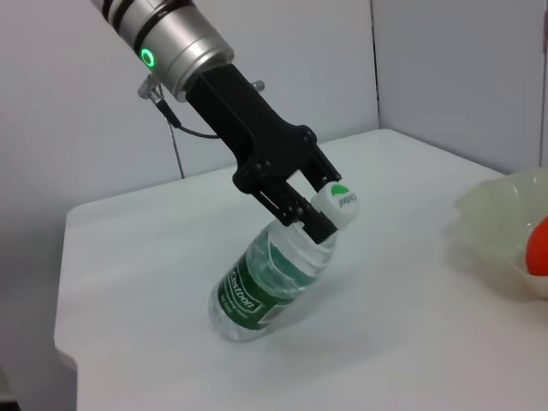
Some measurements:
<question>Which is nearer to us in this shot, the surface at 415,72 or the surface at 497,329?</question>
<answer>surface at 497,329</answer>
<question>Which is nearer to us in this shot, the surface at 303,366 or the surface at 280,197?</question>
<answer>surface at 280,197</answer>
<question>Which is nearer to us in this shot, the surface at 256,377 or the surface at 71,102?</question>
<answer>surface at 256,377</answer>
<question>So is the surface at 151,62 further from the camera than 64 cm, would you say?</question>
<answer>No.</answer>
<question>How far apart, point to point, are the surface at 415,72 and the surface at 303,366 (centimetres)? Digits only.</question>
<answer>61</answer>
<question>If I drew a straight line from the surface at 151,62 to the surface at 71,102, how long would it be (centimetres)? Digits only.</question>
<answer>49</answer>
